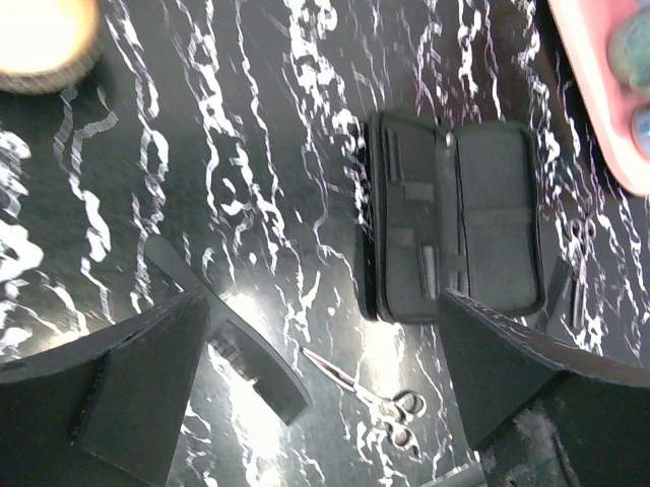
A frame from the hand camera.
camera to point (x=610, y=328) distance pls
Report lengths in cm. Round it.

approx. 55 cm

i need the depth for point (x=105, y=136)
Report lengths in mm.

approx. 316 mm

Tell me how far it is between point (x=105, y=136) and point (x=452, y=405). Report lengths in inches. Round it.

approx. 17 in

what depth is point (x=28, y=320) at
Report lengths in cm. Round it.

approx. 28 cm

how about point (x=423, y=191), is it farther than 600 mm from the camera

nope

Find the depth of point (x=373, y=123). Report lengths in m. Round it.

approx. 0.40 m

